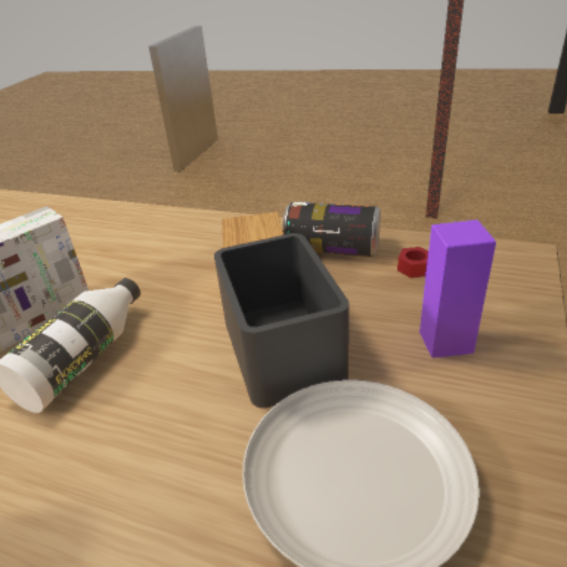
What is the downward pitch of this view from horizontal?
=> 36 degrees
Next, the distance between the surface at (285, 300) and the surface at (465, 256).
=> 22.0 centimetres
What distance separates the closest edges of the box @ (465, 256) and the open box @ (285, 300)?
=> 8.9 centimetres
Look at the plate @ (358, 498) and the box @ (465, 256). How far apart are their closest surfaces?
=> 7.3 centimetres
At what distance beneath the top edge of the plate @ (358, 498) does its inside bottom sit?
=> 1.7 centimetres
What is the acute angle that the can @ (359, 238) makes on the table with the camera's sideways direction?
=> 15 degrees
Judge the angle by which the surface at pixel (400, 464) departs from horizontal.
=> 0 degrees
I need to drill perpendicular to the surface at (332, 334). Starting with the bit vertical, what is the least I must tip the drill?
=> 90 degrees
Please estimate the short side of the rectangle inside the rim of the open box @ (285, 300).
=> 8.7 centimetres
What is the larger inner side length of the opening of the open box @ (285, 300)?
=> 13.4 centimetres
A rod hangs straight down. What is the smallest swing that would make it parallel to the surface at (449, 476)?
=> 68 degrees
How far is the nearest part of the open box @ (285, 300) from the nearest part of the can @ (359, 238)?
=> 8.9 centimetres
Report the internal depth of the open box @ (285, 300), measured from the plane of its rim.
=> 8.9 centimetres
